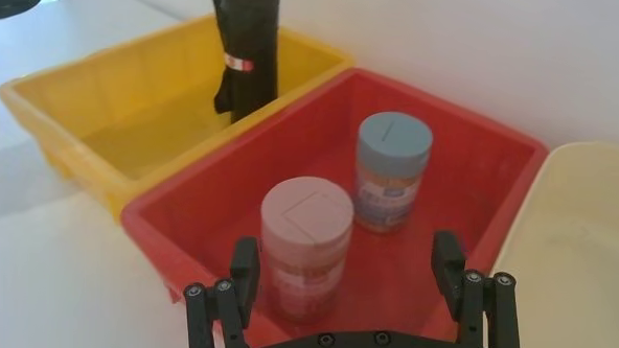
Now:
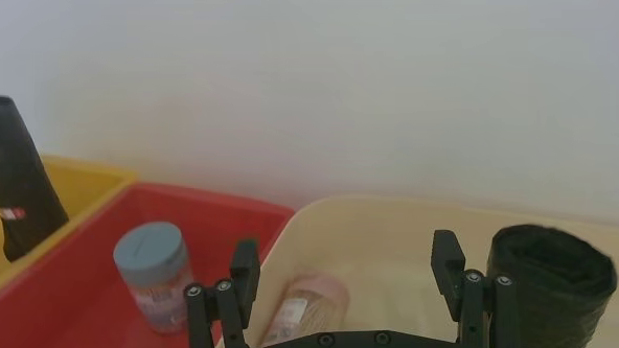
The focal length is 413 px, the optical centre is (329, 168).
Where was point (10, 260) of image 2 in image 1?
[221, 114]
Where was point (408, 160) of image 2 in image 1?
out of view
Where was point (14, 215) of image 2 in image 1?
[241, 68]
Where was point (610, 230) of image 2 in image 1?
out of view
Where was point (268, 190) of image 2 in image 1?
[496, 114]
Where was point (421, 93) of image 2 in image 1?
out of view
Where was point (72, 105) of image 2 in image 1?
out of view
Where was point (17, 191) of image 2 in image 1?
[253, 44]
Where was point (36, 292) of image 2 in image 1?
[263, 149]
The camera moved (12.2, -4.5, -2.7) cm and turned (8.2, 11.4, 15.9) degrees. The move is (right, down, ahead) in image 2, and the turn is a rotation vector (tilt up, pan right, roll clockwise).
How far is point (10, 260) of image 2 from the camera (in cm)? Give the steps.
In image 1: (221, 114)
Lens distortion: small
Without the rotation = (221, 114) rotated by (-8.2, -11.4, -15.9) degrees = (125, 217)
Disparity in x = 125 - 10 = 115 px
Pixels from centre = 125 - 329 = -204 px
Depth = (focal length * move right - pixels from centre * move ahead) / disparity = (413 * 12.2 - (-204) * (-2.7)) / 115 = (5038.6 - 550.8) / 115 = 4487.8 / 115 = 39.0 cm
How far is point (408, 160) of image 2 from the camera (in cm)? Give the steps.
In image 1: out of view, so can't triangulate
Depth ≈ 33.9 cm
